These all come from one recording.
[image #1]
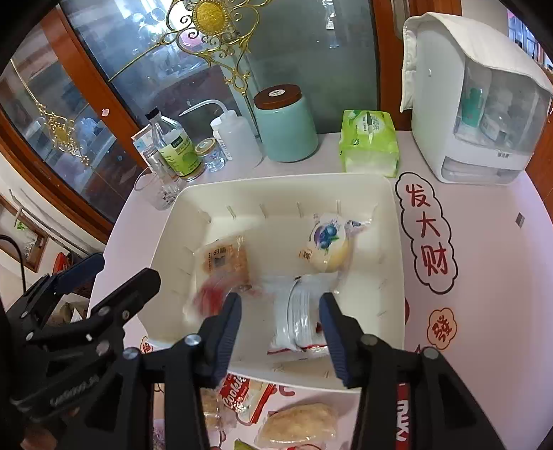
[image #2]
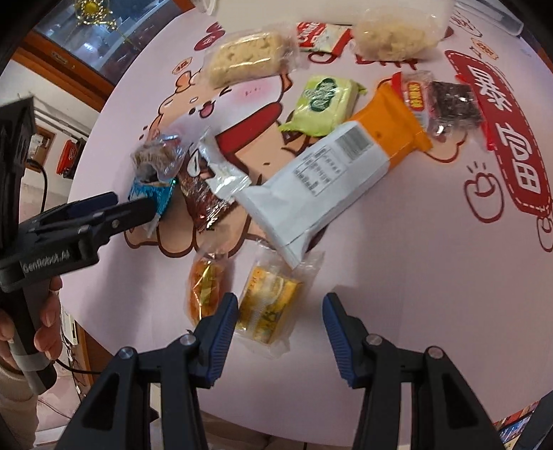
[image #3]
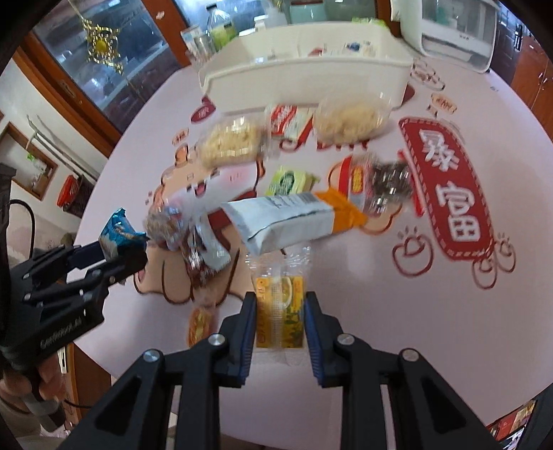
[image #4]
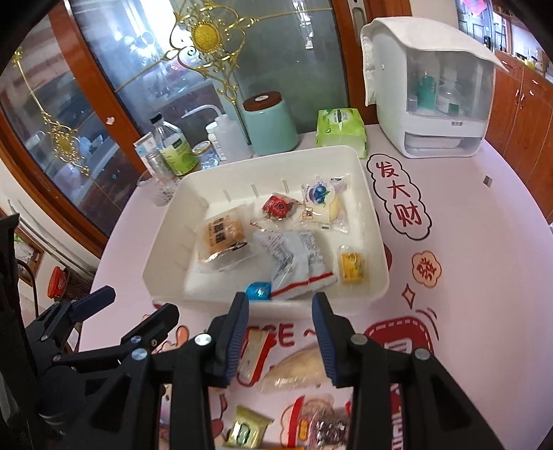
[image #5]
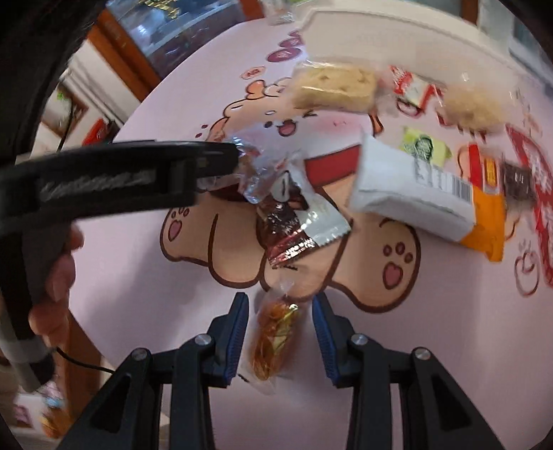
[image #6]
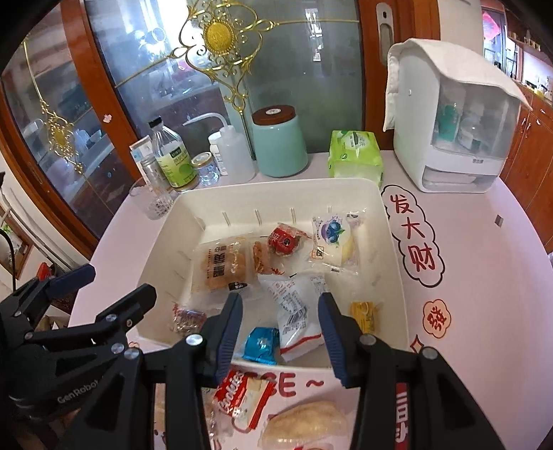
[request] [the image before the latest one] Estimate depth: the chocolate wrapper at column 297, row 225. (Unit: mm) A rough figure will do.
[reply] 131 millimetres.
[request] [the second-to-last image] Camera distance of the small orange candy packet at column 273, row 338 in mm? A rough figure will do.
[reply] 105 millimetres.
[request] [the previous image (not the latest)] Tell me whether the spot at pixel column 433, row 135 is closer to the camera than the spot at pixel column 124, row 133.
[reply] Yes.
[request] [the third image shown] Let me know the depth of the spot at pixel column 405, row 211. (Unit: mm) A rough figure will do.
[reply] 192 millimetres.
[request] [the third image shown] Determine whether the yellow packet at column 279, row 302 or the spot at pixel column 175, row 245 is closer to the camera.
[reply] The yellow packet at column 279, row 302.
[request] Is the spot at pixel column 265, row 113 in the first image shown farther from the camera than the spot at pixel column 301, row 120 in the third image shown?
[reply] Yes.
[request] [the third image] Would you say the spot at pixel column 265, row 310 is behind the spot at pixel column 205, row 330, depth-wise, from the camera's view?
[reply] No.
